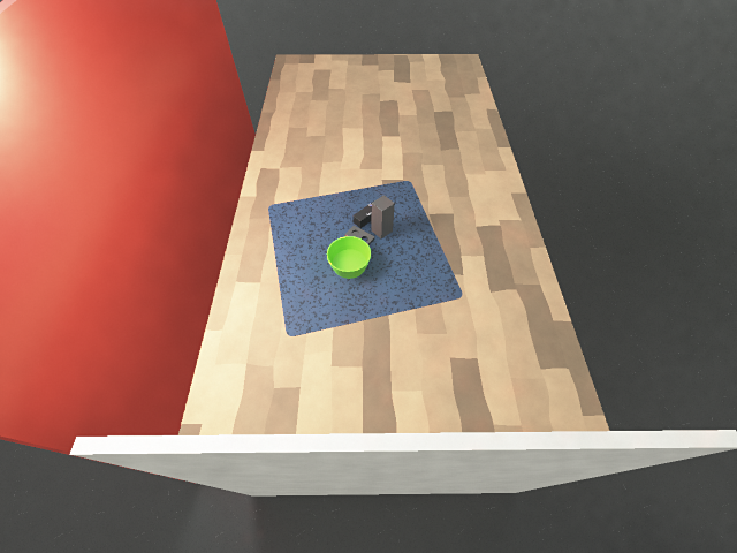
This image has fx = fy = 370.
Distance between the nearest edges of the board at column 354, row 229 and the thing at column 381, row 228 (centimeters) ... 1.1
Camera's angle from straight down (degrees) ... 34
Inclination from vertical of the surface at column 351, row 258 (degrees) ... 90
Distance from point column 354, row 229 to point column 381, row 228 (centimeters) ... 8.0
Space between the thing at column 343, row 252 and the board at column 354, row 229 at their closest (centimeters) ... 2.0
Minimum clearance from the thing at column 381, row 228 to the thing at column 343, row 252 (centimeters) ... 6.0
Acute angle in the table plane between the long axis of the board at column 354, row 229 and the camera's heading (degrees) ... 54
